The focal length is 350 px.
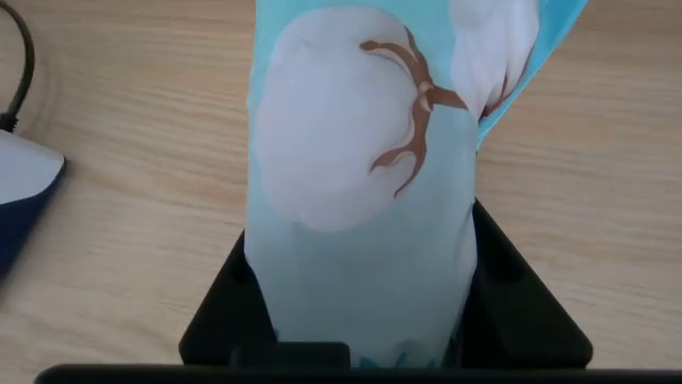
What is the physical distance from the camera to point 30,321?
206mm

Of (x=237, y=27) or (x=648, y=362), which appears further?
(x=237, y=27)

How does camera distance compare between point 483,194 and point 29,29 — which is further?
point 29,29

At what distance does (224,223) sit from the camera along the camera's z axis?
21.2cm

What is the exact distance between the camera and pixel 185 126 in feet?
0.77

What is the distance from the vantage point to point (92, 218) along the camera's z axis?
8.72 inches

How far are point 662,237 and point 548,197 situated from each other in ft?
0.20

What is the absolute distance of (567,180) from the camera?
0.20 m

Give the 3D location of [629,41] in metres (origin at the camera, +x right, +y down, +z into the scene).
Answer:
(0.189, -0.099, 0.226)

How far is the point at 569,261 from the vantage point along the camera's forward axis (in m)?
0.19

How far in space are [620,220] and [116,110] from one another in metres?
0.33

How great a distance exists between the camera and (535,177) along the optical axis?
0.681 feet

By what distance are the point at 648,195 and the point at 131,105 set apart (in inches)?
13.01

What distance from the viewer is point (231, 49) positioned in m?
0.25

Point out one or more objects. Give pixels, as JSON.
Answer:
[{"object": "blue pack", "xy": [362, 192]}]

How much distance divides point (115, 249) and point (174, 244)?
0.04 m

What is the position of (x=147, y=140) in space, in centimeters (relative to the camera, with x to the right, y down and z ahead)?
(-12.9, -3.5, 23.4)
